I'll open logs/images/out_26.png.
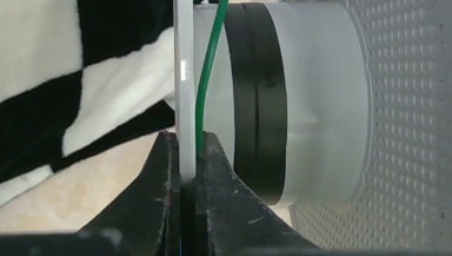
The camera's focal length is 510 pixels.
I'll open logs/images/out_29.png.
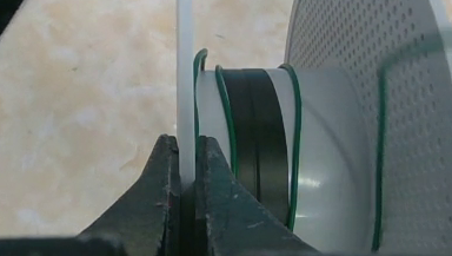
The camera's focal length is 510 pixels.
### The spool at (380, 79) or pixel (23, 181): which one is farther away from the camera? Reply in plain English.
Pixel (23, 181) is further away.

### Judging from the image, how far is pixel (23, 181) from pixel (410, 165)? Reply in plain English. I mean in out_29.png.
I get 33.3 cm.

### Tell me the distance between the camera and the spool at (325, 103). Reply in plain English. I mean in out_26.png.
Somewhere near 16.5 cm.

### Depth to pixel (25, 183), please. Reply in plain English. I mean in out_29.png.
Somewhere near 39.6 cm.

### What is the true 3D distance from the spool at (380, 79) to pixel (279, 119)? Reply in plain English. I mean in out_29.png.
Around 3.5 cm, point to point.

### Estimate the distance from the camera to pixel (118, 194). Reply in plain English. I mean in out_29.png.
About 40.7 cm.

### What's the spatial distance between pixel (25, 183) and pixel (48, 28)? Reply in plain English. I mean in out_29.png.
About 13.2 cm, straight-line.

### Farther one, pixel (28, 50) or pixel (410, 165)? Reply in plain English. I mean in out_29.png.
Pixel (28, 50).

